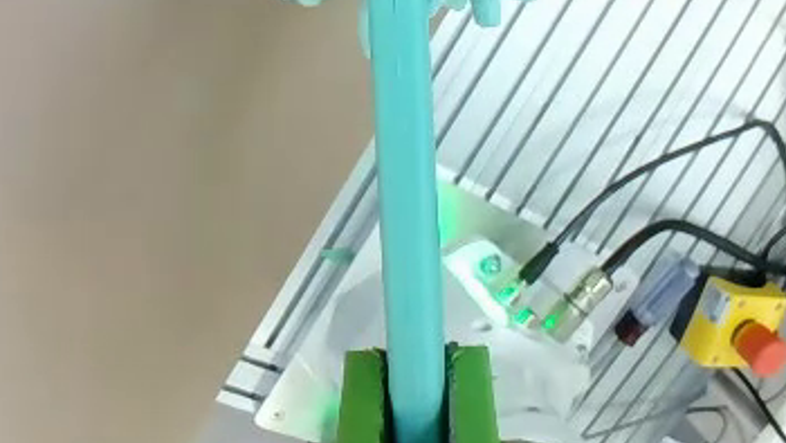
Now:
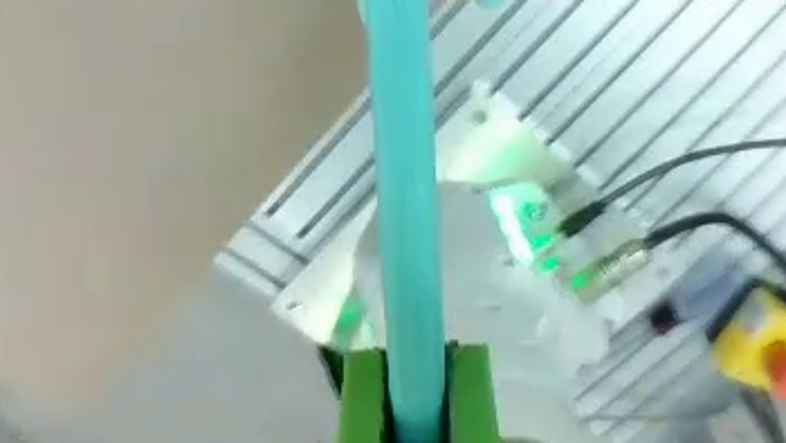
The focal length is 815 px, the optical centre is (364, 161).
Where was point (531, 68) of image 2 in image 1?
[457, 130]
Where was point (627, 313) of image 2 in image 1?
[596, 334]
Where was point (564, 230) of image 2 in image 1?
[525, 278]
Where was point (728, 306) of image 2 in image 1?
[687, 301]
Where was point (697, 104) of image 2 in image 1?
[618, 124]
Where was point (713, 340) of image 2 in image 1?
[680, 336]
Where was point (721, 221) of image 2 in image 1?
[665, 227]
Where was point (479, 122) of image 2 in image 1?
hidden
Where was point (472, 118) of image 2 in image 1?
hidden
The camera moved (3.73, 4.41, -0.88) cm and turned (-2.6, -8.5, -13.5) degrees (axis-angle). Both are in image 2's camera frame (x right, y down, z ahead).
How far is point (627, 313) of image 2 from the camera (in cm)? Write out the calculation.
Match in image 1: (596, 334)
Lens distortion: too large to triangulate
Estimated depth ≈ 64.6 cm
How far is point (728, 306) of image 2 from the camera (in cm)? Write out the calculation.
Match in image 1: (687, 301)
Lens distortion: too large to triangulate
Estimated depth ≈ 64.9 cm
